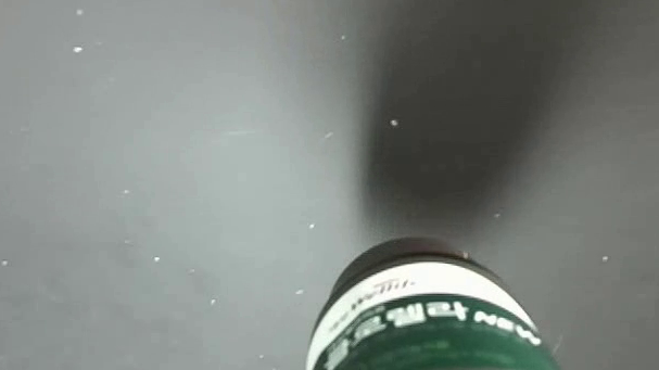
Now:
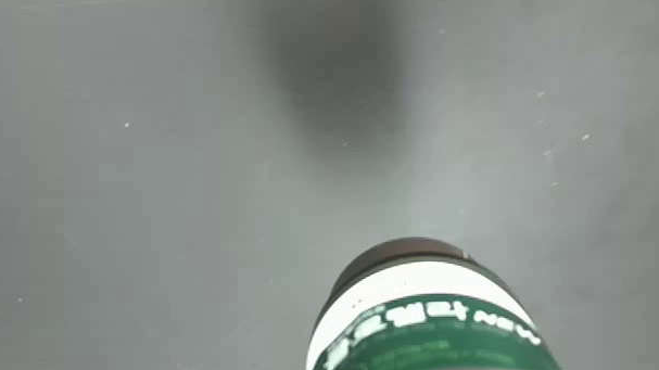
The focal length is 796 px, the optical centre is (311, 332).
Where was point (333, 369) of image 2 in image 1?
moved
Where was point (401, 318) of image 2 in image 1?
moved
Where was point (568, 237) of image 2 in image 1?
out of view
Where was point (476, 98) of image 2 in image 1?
out of view
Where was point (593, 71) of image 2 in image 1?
out of view
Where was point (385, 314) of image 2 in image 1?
moved
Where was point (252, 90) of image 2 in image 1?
out of view
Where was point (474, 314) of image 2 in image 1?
moved
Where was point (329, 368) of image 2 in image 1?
moved
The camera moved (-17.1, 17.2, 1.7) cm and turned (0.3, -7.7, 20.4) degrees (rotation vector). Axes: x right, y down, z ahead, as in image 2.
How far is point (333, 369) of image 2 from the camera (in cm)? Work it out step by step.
Same point in image 1: it moved, so can't triangulate
Estimated depth ≈ 16.6 cm
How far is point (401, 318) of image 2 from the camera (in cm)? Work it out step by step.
Same point in image 1: it moved, so can't triangulate
Estimated depth ≈ 16.8 cm
